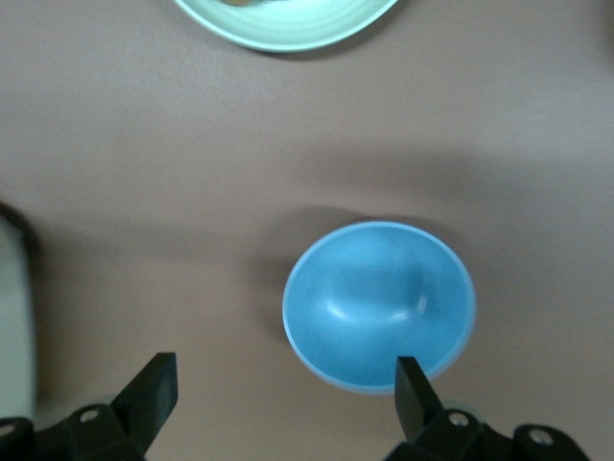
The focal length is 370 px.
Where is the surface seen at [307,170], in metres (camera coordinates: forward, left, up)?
(0.287, 0.002, 0.049)

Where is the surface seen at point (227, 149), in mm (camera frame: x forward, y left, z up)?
(284, 63, 65)

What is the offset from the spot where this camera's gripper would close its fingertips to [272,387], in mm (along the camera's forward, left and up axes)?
(180, 24, -80)

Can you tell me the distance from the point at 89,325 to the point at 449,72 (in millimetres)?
362

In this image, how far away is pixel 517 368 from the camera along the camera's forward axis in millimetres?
331

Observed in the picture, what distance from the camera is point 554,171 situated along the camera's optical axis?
28.2cm

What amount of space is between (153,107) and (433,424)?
27.4cm

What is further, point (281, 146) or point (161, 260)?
point (161, 260)

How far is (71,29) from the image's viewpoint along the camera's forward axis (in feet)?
0.860

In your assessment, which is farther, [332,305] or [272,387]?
[272,387]

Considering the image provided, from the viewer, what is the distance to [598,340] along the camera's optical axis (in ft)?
1.053

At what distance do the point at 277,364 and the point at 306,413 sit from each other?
0.195 feet

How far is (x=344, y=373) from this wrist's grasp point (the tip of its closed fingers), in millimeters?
132

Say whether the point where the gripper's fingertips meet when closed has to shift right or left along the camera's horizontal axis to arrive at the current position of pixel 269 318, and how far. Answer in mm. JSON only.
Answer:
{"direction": "left", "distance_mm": 25}

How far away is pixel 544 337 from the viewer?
0.322 m

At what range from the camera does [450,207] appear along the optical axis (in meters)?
0.293

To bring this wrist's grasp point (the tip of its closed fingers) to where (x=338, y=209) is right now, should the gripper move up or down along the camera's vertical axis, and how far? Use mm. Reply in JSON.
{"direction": "up", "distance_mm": 82}

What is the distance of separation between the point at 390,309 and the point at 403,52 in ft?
0.650

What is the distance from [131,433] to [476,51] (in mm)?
296

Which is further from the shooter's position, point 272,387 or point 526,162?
point 272,387

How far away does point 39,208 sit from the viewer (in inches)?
11.81

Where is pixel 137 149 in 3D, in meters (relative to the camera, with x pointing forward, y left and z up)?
(0.285, 0.133, 0.066)

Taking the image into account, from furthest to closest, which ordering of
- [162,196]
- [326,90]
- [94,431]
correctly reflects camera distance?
1. [162,196]
2. [326,90]
3. [94,431]

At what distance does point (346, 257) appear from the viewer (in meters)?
0.300

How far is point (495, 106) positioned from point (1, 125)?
37.2 cm

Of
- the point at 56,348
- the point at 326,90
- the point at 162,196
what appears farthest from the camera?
the point at 56,348

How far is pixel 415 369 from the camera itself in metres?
0.135
